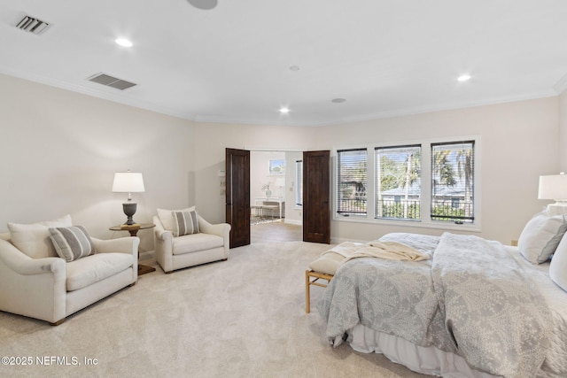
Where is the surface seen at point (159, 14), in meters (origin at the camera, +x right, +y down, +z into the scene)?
(-1.04, -1.46, 2.39)

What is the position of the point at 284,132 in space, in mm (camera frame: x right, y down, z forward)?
(30, -1277, 6438)

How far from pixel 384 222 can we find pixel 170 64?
4.63 metres

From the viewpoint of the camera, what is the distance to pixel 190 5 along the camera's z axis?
2.27m

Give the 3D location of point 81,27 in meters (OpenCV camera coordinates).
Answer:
(-1.86, -1.48, 2.62)

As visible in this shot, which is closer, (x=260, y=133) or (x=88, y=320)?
(x=88, y=320)

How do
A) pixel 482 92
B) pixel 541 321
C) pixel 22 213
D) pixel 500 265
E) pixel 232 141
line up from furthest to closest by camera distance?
pixel 232 141
pixel 482 92
pixel 22 213
pixel 500 265
pixel 541 321

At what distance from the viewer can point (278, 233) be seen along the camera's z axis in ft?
24.7

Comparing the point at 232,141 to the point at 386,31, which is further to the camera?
the point at 232,141

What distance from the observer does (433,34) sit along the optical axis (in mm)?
2721

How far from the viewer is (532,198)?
176 inches

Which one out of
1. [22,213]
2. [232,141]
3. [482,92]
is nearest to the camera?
[22,213]

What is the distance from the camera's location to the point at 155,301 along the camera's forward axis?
3.22 metres

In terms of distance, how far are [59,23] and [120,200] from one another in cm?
274

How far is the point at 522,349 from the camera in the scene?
1.64m

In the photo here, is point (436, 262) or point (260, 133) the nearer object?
point (436, 262)

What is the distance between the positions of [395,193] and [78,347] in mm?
5316

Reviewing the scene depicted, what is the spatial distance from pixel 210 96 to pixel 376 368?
426 cm

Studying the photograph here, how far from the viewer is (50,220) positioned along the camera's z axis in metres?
3.67

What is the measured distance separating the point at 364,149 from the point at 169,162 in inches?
154

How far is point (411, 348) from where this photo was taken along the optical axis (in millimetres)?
2051

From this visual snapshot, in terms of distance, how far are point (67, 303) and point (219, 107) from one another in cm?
376

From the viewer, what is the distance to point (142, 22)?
2516mm
